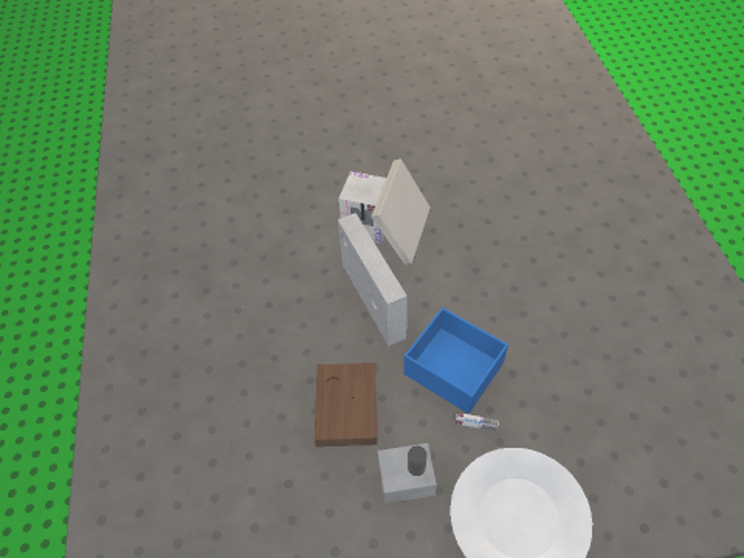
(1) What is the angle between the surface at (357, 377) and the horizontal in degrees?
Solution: 0°
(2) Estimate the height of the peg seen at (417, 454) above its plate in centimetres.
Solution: 4.9 centimetres
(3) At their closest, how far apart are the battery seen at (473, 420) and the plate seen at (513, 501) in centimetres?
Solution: 3.3 centimetres
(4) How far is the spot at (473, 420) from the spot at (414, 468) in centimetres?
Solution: 14.9 centimetres
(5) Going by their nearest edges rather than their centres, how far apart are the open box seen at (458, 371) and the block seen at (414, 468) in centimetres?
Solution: 9.5 centimetres
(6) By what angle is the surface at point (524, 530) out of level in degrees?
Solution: 0°
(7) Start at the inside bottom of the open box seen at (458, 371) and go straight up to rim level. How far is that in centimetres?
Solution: 5.9 centimetres
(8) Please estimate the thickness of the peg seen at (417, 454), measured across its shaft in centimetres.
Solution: 2.7 centimetres
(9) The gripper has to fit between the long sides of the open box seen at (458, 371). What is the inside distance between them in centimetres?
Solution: 10.6 centimetres
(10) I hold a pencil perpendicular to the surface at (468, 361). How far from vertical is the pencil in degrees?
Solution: 0°
